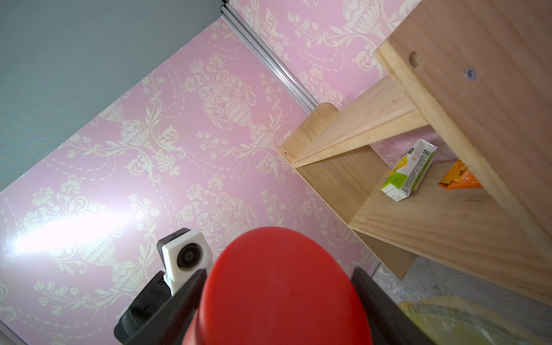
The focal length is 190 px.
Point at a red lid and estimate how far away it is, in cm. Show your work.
Pixel: (280, 295)
Edge pixels: (205, 286), (352, 286)
Size in pixels = 352 - 205 = 147 px
Physical size ≈ 5.5 cm
Depth = focal length · physical size / size in pixels = 190 · 5.5 / 147 = 7.1 cm
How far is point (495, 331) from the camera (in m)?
0.15
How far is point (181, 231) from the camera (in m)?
0.19
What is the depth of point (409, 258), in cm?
54.6
